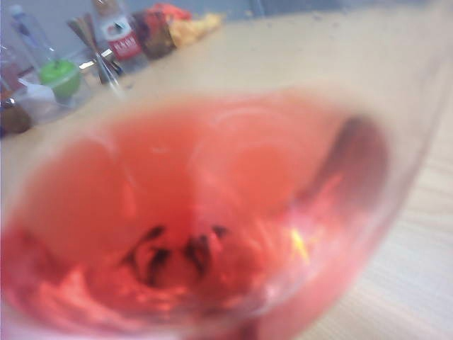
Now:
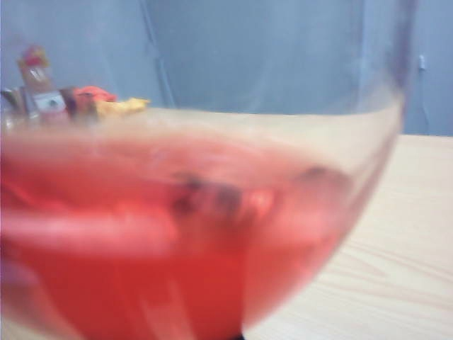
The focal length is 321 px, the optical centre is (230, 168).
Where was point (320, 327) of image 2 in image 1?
[429, 291]
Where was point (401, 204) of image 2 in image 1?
out of view
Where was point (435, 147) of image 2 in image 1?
out of view
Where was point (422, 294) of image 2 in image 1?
out of view
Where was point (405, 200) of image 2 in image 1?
out of view
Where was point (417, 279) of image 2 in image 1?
out of view
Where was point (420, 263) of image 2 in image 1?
out of view
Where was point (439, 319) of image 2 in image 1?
out of view
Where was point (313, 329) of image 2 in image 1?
[417, 292]
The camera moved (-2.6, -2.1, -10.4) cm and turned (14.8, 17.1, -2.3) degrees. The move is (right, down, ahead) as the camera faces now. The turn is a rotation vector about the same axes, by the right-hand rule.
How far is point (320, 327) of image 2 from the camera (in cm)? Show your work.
Same point in image 1: (429, 291)
Lens distortion: small
Corrected for the turn = (429, 291) rotated by (-14.8, -17.1, 2.3) degrees = (325, 381)
Disparity in y = 381 - 327 = 54 px
Pixels from centre = 381 - 168 = 213 px
Depth = (focal length · move down - pixels from centre · move ahead) / disparity = (321 · (-2.1) - 213 · (-10.4)) / 54 = (-674.1 - (-2215.2)) / 54 = 1541.1 / 54 = 28.5 cm
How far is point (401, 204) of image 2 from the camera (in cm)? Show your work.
Same point in image 1: out of view, so can't triangulate
Depth ≈ 44.1 cm
